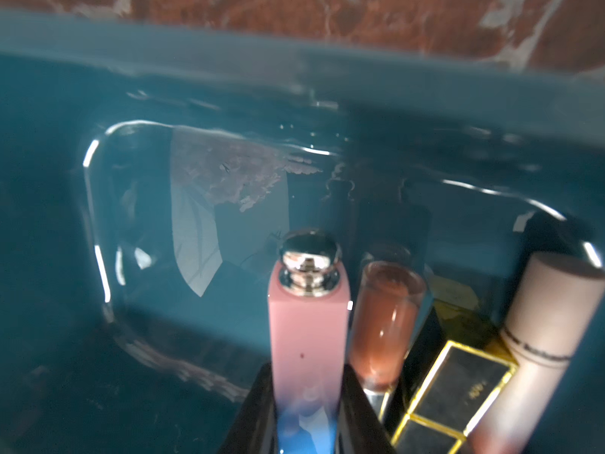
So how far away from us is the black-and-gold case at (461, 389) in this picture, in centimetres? approx. 9.0 cm
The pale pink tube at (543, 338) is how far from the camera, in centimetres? approx. 8.2 cm
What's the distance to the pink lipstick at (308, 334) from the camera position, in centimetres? approx. 6.2 cm
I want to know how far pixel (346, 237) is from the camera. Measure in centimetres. approx. 10.5 cm
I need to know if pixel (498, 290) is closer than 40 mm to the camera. nope
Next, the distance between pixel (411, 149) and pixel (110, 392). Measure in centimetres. approx. 18.5 cm
